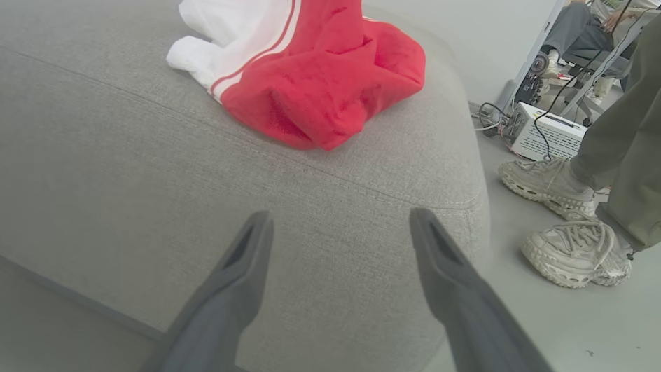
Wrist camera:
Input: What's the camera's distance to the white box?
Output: 123.5 centimetres
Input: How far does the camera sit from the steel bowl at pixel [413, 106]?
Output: not found
